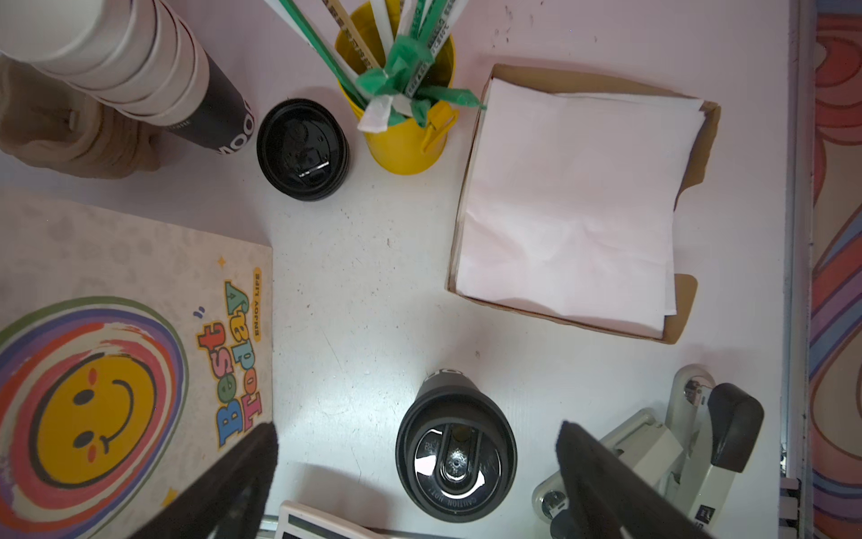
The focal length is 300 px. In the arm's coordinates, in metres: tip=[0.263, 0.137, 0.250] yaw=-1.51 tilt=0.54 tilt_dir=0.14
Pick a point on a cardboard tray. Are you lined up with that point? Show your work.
Cardboard tray: pixel (685, 297)
Going straight down, the gripper lands at: (428, 335)
Offset right in the image ≈ 0.237 m
Offset up in the image ≈ 0.043 m
Image right, in the arm's axes = (cos(yaw), sin(yaw)) = (cos(-1.51), sin(-1.51)) = (0.061, -0.998)
Image up, in the arm's axes = (-sin(yaw), cos(yaw)) = (0.998, 0.061)
Move = offset right · image right + offset up · image up = 0.237 · (0.061, -0.998) + 0.043 · (0.998, 0.061) = (0.057, -0.234) m
New position = tip + move = (0.263, 0.137) + (0.057, -0.234) = (0.320, -0.097) m
Length of the move = √(0.057² + (-0.234)²) = 0.241 m
Lined up (within 0.02 m)? 0.241 ≥ 0.02, so no
